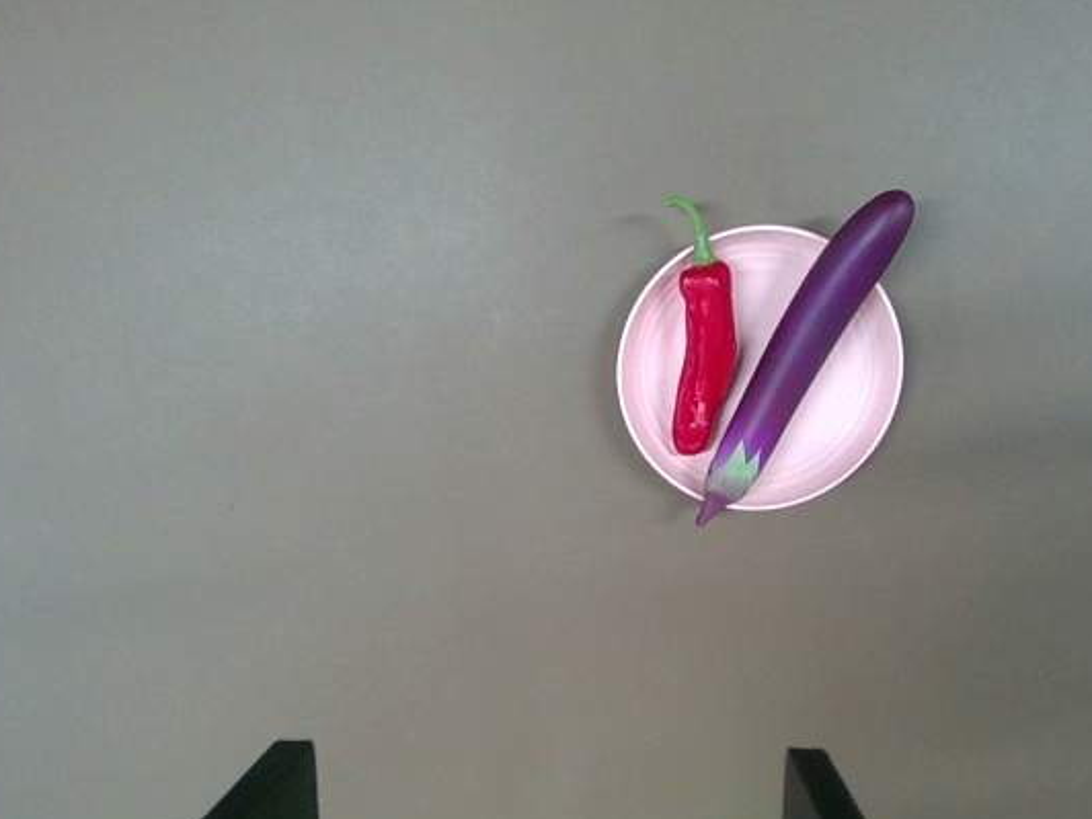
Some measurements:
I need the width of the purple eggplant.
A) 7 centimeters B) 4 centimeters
B) 4 centimeters
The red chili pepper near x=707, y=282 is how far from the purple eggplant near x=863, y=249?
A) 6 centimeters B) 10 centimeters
B) 10 centimeters
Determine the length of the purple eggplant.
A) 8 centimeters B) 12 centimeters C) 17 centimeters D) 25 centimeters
D) 25 centimeters
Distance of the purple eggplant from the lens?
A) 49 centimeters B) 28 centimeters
A) 49 centimeters
